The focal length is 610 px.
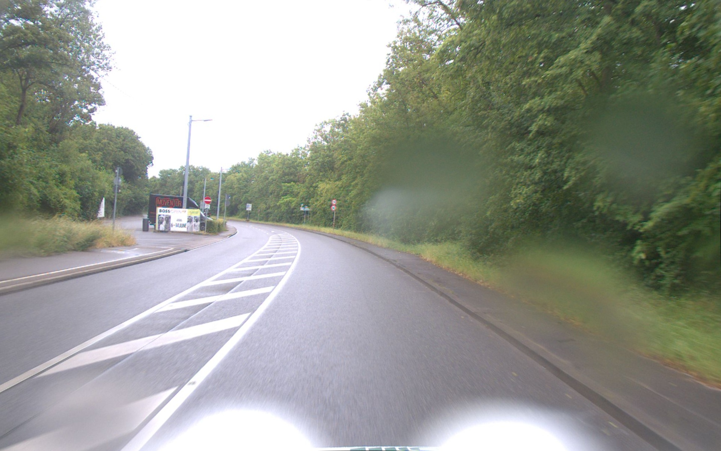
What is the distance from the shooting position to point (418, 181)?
98.3ft

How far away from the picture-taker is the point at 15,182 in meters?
23.4

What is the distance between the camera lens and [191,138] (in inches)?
1990

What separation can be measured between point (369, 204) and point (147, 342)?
1794 inches

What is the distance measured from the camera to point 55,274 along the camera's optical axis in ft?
49.7

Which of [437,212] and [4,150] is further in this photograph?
[437,212]

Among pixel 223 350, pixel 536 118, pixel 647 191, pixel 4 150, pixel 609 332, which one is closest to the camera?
pixel 223 350

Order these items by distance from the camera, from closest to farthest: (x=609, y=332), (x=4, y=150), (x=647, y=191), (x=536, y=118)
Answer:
1. (x=609, y=332)
2. (x=647, y=191)
3. (x=536, y=118)
4. (x=4, y=150)

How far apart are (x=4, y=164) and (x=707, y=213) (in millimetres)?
22781

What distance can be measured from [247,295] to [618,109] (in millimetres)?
9639

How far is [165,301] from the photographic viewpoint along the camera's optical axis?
11.4m

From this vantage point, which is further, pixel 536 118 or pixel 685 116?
pixel 536 118

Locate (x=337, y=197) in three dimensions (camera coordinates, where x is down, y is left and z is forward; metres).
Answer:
(-2.96, 3.72, 76.62)

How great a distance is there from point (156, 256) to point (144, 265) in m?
2.80

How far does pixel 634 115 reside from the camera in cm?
1282

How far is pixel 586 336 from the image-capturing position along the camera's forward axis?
804 cm

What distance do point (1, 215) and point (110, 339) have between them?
68.7 feet

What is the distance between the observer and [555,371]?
6.45m

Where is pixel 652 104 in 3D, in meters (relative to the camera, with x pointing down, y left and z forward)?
(-2.22, -5.68, 12.04)

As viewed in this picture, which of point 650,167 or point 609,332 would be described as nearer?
point 609,332

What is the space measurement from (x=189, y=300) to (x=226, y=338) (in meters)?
3.73

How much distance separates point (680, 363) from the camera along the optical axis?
6.45m

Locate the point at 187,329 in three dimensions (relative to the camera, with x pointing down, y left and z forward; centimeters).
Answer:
(145, 254, 860)
